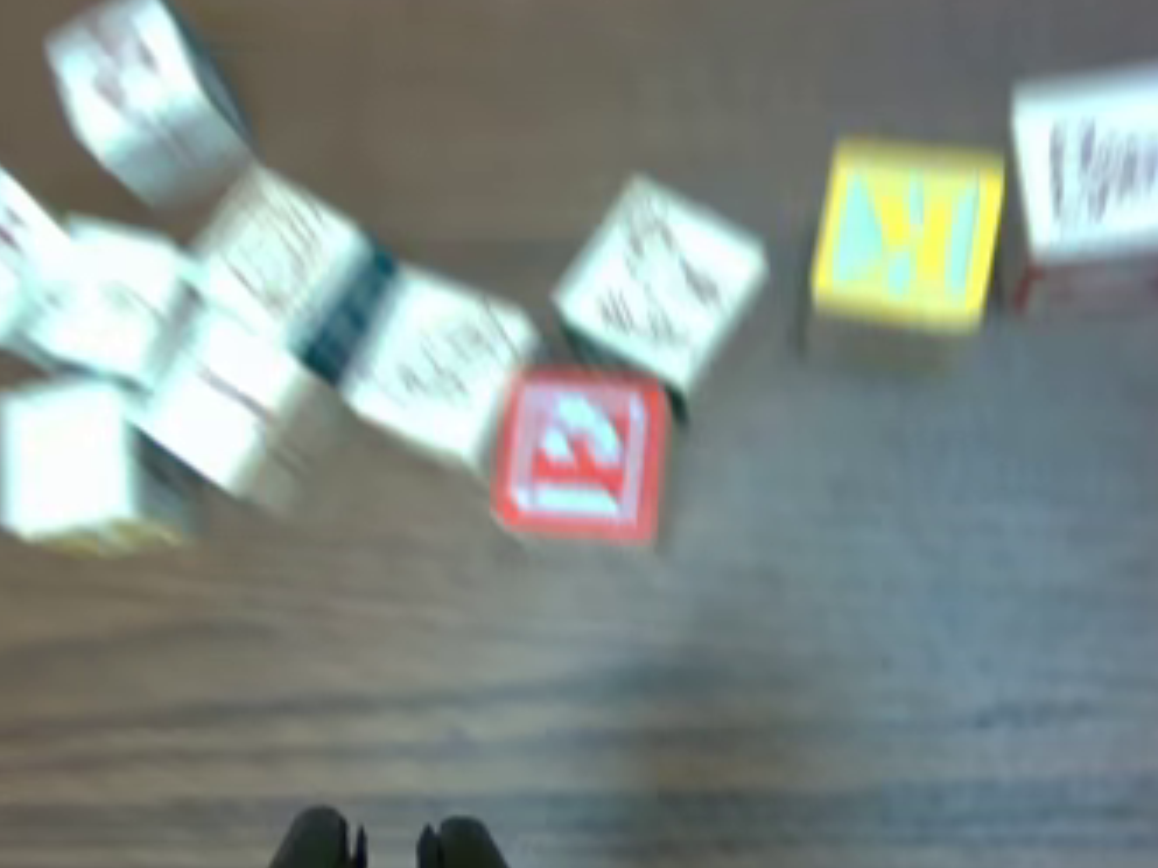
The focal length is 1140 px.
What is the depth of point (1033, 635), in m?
0.21
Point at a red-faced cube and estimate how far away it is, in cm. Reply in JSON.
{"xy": [579, 474], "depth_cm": 21.2}
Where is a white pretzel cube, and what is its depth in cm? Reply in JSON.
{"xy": [1114, 145], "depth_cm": 19.9}
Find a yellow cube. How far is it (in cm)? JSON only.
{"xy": [911, 211], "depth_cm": 20.6}
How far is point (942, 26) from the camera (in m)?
0.24
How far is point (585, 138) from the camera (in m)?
0.26
